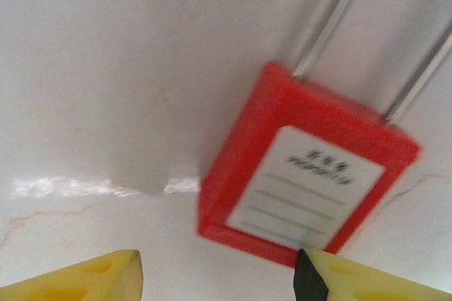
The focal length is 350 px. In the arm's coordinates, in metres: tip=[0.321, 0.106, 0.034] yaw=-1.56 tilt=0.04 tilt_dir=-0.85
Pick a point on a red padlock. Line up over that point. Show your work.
Red padlock: pixel (309, 159)
Going straight down, the gripper lands at: (220, 255)
Gap right in the picture ≈ 0.021 m
Gap up in the picture ≈ 0.033 m
Picture right, in the arm's axes = (cos(yaw), sin(yaw)) = (cos(-1.56), sin(-1.56)) = (0.011, -1.000)
Picture up, in the arm's axes = (-sin(yaw), cos(yaw)) = (1.000, 0.011)
Move = gap right × picture right + gap up × picture up = 0.021 × (0.011, -1.000) + 0.033 × (1.000, 0.011) = (0.033, -0.021) m
New position = tip + move = (0.321, 0.106) + (0.033, -0.021) = (0.354, 0.085) m
Distance to move = √(0.033² + (-0.021)²) = 0.039 m
Lined up before the move (within 0.02 m)? 0.039 ≥ 0.02, so no
